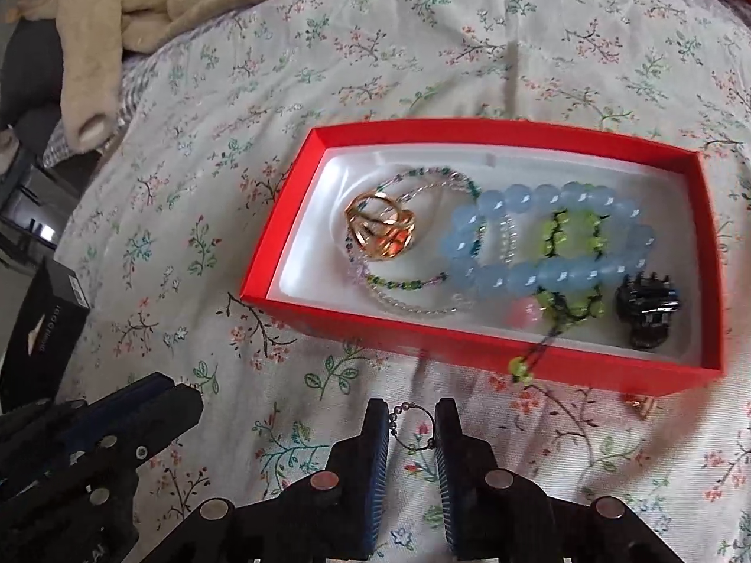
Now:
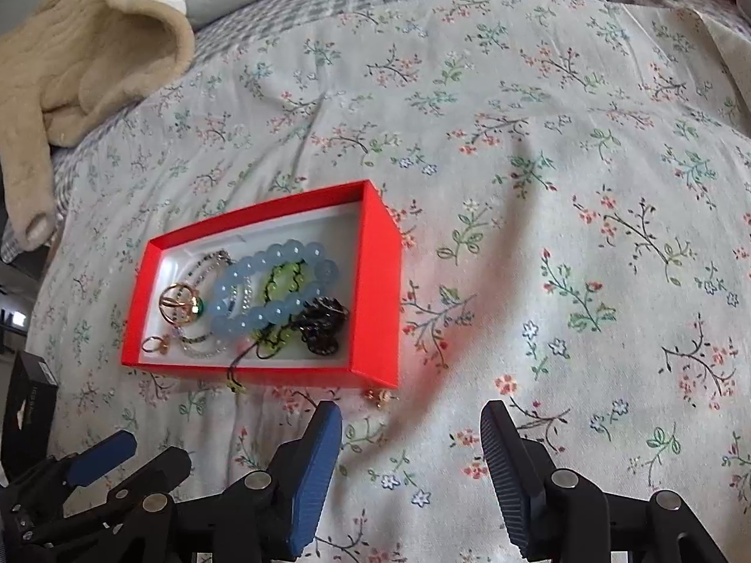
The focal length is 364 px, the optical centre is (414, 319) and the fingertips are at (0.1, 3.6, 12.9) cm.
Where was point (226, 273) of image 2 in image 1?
[467, 200]
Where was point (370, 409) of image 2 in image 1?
[631, 419]
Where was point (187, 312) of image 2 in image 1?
[390, 240]
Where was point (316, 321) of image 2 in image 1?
[664, 302]
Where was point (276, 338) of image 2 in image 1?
[585, 311]
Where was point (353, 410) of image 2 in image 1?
[611, 418]
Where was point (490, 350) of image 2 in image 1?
[747, 369]
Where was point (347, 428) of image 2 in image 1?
[604, 440]
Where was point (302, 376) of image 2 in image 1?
[637, 371]
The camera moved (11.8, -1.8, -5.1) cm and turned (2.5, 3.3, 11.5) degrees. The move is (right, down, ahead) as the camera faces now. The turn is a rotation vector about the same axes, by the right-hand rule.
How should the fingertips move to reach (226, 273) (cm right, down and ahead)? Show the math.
In image 1: (467, 200)
Lens distortion: too large to triangulate
Depth ≈ 19.9 cm
Right of the camera ≈ -11.4 cm
Down from the camera ≈ -2.8 cm
Offset = (right, down, depth) − fingertips = (-11.4, -2.8, 19.9) − (0.1, 3.6, 12.9) = (-11.5, -6.4, 7.0) cm
Between the fingers? no
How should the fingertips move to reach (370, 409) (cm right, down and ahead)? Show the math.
In image 1: (631, 419)
Lens distortion: too large to triangulate
Depth ≈ 19.0 cm
Right of the camera = (x − centre x) × depth / focal length = (370 − 414) × 19.0 / 364 = -2.3 cm
Down from the camera = (y − centre y) × depth / focal length = (409 − 319) × 19.0 / 364 = 4.7 cm
Offset = (right, down, depth) − fingertips = (-2.3, 4.7, 19.0) − (0.1, 3.6, 12.9) = (-2.4, 1.1, 6.1) cm
Between the fingers? no
